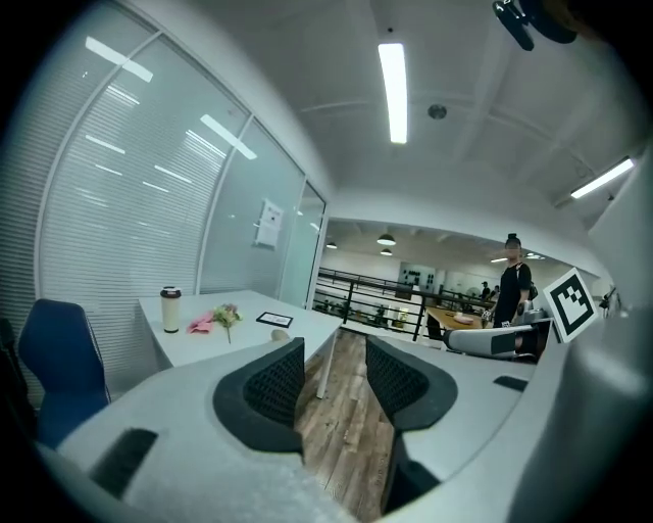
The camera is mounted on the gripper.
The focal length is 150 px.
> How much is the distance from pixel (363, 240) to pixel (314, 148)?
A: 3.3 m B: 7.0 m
A
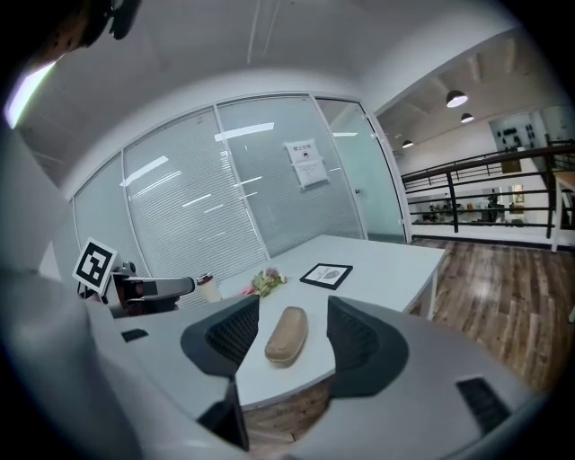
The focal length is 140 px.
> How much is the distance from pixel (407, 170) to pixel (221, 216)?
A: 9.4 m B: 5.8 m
B
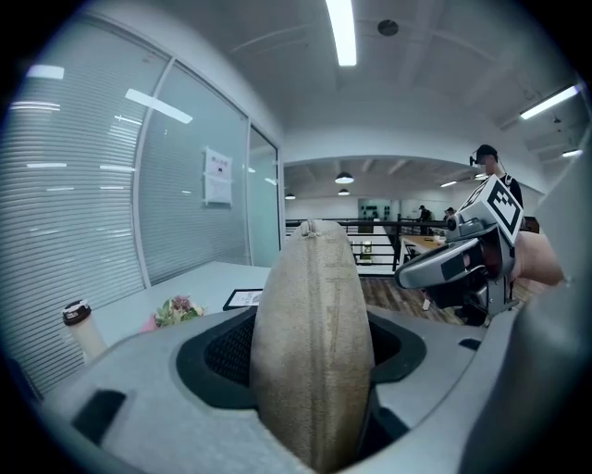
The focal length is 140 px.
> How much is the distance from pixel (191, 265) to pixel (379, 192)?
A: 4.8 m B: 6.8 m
A
